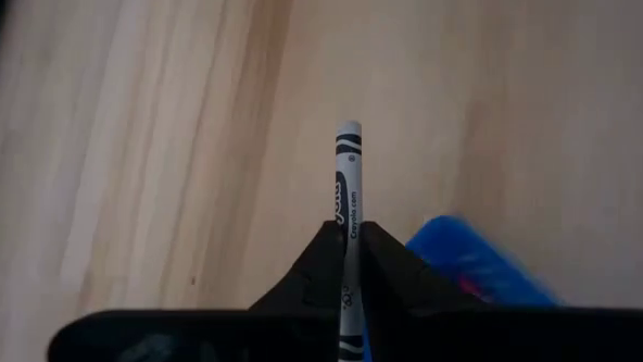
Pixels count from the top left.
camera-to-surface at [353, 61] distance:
20.0 cm
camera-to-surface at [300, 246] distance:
19.4 cm
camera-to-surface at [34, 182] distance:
26.4 cm
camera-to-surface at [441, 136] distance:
18.0 cm
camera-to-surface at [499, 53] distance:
17.7 cm
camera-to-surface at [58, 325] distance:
23.7 cm
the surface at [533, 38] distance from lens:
17.3 cm
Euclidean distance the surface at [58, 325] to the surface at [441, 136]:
27.6 cm
